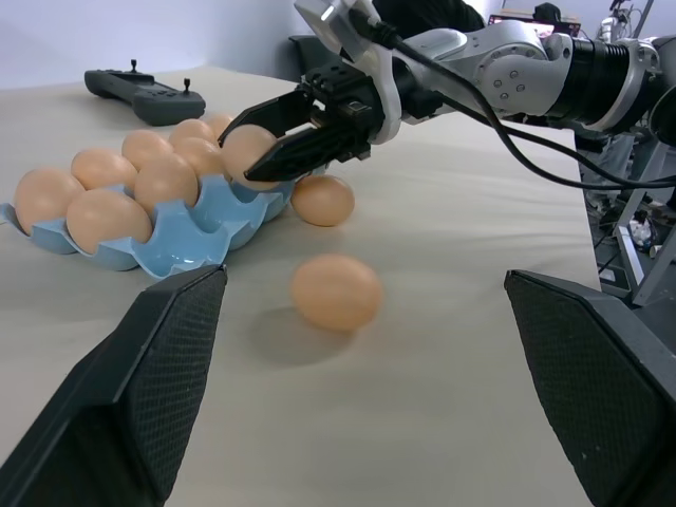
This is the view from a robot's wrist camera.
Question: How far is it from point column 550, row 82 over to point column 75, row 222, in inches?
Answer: Straight line: 12.4 inches.

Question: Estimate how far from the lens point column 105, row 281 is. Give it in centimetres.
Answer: Maybe 24.2 centimetres.

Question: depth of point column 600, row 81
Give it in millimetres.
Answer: Depth: 285 millimetres.

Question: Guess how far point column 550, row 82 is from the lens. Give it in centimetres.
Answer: It's roughly 28.5 centimetres from the lens.

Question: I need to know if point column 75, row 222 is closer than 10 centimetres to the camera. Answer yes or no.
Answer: No.

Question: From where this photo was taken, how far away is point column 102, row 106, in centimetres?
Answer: I'd estimate 59.3 centimetres.

